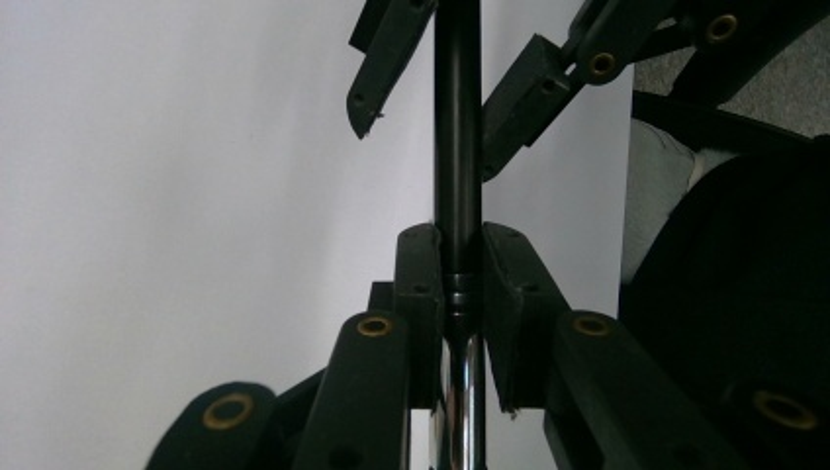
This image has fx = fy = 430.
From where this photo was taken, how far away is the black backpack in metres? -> 0.276
